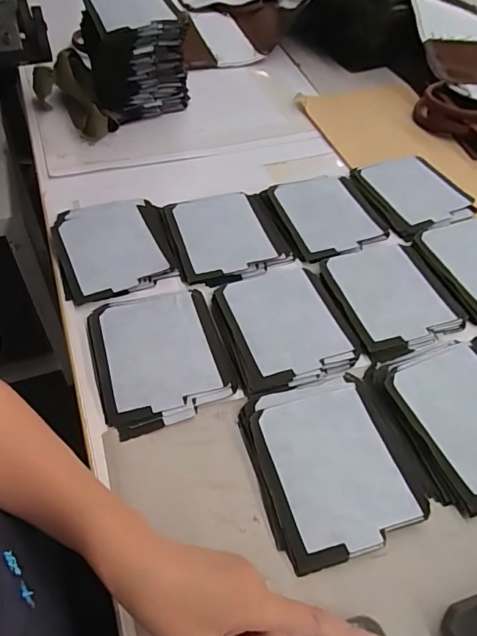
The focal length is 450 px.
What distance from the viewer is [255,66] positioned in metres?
0.86

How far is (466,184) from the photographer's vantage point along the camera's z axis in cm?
69.4

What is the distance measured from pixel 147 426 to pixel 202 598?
17.1 cm

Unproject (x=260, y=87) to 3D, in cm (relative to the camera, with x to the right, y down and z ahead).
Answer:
(3.8, -43.1, 84.4)

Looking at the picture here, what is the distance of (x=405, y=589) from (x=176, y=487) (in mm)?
199

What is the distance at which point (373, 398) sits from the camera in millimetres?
470

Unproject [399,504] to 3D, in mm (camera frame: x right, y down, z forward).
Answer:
(137, 160, 413)

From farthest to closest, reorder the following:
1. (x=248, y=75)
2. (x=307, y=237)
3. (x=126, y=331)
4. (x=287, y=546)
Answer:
(x=248, y=75) > (x=307, y=237) > (x=126, y=331) > (x=287, y=546)

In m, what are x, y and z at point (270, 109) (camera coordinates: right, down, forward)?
(0.052, -0.366, 0.795)

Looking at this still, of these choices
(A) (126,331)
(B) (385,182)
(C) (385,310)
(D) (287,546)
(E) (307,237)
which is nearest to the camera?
(D) (287,546)

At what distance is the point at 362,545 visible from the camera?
390 mm

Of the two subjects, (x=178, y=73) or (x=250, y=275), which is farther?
(x=178, y=73)

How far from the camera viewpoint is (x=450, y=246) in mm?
611

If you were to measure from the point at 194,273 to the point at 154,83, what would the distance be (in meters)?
0.35

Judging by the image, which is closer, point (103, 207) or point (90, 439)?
point (90, 439)

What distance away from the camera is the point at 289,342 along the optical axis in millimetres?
497

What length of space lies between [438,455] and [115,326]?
34.3 centimetres

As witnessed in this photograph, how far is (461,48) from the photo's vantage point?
0.85 m

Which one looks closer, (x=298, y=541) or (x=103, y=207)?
(x=298, y=541)

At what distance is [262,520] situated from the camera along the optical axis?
1.313 ft

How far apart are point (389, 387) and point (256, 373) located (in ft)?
0.45

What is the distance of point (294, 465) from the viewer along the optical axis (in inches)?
16.48

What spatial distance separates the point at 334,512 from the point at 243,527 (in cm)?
7.8
